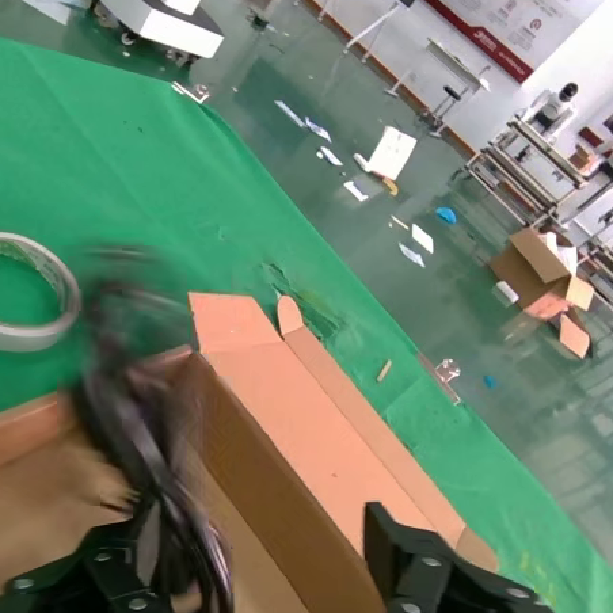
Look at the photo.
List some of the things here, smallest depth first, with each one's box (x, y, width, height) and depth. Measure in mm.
brown cardboard box: [190, 294, 290, 259], 427 mm
brown cardboard box: [490, 228, 104, 92], 3706 mm
white paper sheet: [365, 126, 51, 56], 3766 mm

